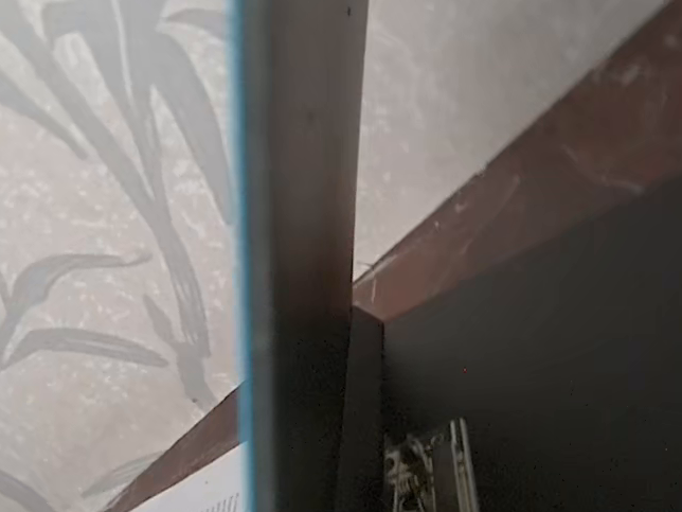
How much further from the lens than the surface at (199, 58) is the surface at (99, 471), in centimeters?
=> 15.4
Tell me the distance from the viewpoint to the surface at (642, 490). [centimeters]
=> 28.1
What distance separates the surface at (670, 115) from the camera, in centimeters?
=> 39.9
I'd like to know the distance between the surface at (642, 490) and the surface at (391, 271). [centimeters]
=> 24.6
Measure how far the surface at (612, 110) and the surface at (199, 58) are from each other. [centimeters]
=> 26.2
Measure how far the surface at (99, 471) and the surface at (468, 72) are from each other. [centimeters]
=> 45.3
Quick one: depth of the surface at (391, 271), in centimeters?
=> 50.3
